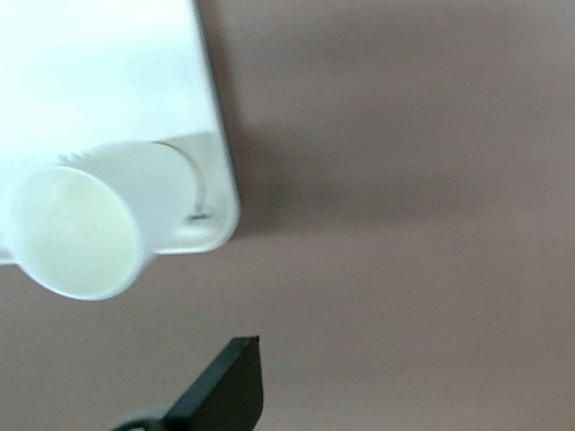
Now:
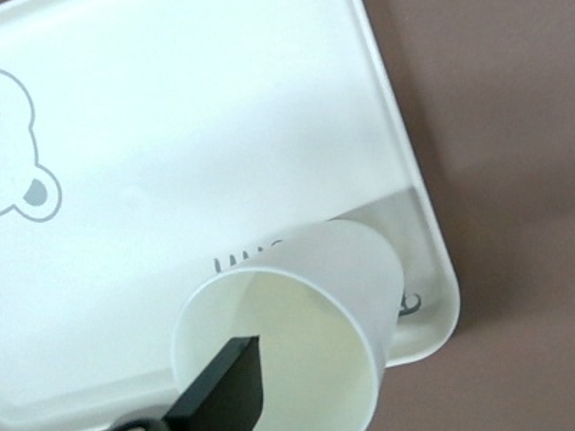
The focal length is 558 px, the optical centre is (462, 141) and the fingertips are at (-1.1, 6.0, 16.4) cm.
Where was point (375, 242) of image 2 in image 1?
[180, 165]
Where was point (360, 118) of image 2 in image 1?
[180, 72]
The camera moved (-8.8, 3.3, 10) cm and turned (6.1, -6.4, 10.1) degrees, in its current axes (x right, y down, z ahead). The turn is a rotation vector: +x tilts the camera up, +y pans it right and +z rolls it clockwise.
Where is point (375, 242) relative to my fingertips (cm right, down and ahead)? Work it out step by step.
Same point in image 1: (180, 165)
Lens distortion: small
Without the rotation = (180, 165) rotated by (-6.1, 6.4, -10.1) degrees = (264, 265)
Disparity in x = 264 - 375 = -111 px
Pixels from centre = 264 - 462 = -198 px
Depth = (focal length · move right - pixels from centre · move ahead) / disparity = (558 · (-8.8) - (-198) · 10) / (-111) = (-4910.4 - (-1980)) / (-111) = -2930.4 / (-111) = 26.4 cm
Right of the camera = (x - centre x) · depth / focal length = (375 - 462) · 26.4 / 558 = -4.1 cm
Down from the camera = (y - centre y) · depth / focal length = (242 - 141) · 26.4 / 558 = 4.8 cm
From the fingertips = (right, down, depth) - fingertips = (-4.1, 4.8, 26.4) - (-1.1, 6.0, 16.4) = (-3.0, -1.2, 10.0) cm
Would closing now pinch that exact spot? no
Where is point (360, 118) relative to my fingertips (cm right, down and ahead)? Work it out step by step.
Same point in image 1: (180, 72)
Lens distortion: small
Without the rotation = (180, 72) rotated by (-6.1, 6.4, -10.1) degrees = (253, 176)
Disparity in x = 253 - 360 = -107 px
Pixels from centre = 253 - 462 = -209 px
Depth = (focal length · move right - pixels from centre · move ahead) / disparity = (558 · (-8.8) - (-209) · 10) / (-107) = (-4910.4 - (-2090)) / (-107) = -2820.4 / (-107) = 26.4 cm
Right of the camera = (x - centre x) · depth / focal length = (360 - 462) · 26.4 / 558 = -4.8 cm
Down from the camera = (y - centre y) · depth / focal length = (118 - 141) · 26.4 / 558 = -1.1 cm
From the fingertips = (right, down, depth) - fingertips = (-4.8, -1.1, 26.4) - (-1.1, 6.0, 16.4) = (-3.7, -7.1, 10.0) cm
Would closing now pinch that exact spot? no
